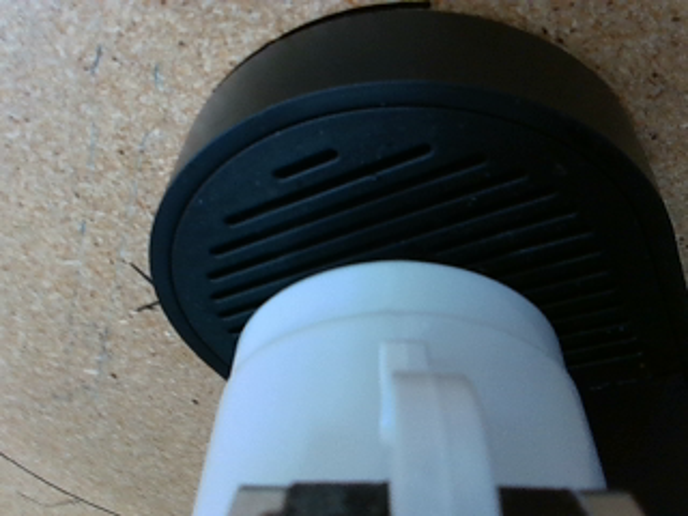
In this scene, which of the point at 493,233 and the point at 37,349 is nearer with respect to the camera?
the point at 493,233

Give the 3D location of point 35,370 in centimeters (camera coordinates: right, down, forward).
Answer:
(-11.8, 4.2, 24.4)

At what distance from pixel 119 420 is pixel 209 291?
137 mm

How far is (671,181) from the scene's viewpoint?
161 mm

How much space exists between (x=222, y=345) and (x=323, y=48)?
0.082m

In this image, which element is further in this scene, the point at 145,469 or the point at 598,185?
the point at 145,469

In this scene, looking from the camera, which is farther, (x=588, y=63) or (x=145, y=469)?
(x=145, y=469)

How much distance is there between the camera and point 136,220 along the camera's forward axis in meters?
0.184

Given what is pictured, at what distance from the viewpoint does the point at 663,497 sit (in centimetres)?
15.0

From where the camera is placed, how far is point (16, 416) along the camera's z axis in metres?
0.269

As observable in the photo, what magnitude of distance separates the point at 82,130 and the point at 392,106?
87 millimetres

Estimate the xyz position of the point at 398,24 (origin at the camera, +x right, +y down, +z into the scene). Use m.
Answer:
(0.008, -0.045, 0.128)

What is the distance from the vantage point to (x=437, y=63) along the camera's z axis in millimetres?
117

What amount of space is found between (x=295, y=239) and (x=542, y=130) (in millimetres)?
56

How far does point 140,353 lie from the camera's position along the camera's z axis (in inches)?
9.07

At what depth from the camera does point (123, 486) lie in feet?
1.019

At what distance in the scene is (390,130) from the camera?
0.120 meters
